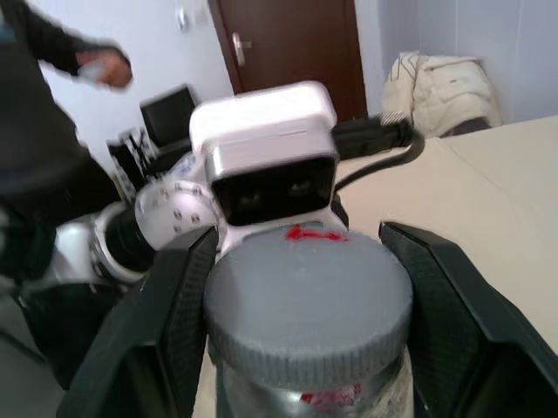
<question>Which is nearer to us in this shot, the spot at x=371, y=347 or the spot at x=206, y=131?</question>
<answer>The spot at x=371, y=347.</answer>
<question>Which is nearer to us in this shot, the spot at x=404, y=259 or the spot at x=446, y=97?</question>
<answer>The spot at x=404, y=259.</answer>
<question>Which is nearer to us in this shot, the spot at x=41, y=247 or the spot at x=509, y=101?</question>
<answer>The spot at x=41, y=247.</answer>
